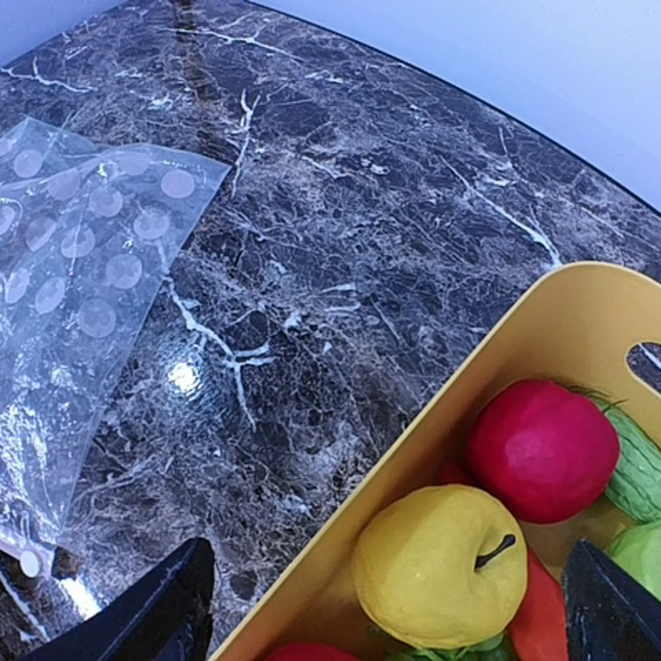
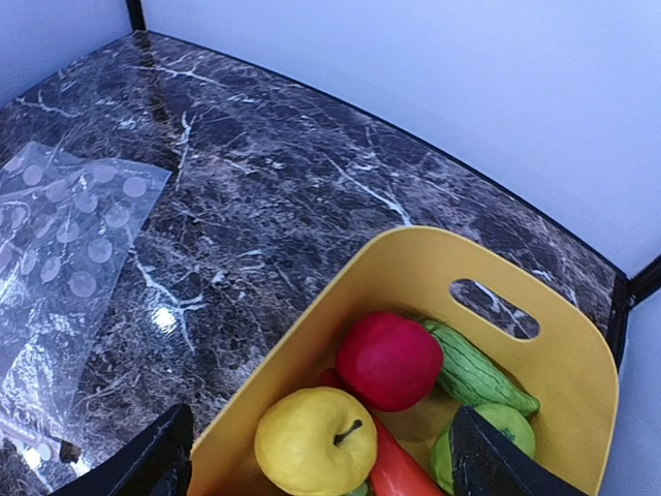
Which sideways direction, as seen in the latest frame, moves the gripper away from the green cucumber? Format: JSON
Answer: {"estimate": "left"}
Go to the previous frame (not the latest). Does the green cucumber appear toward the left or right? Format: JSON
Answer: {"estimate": "right"}
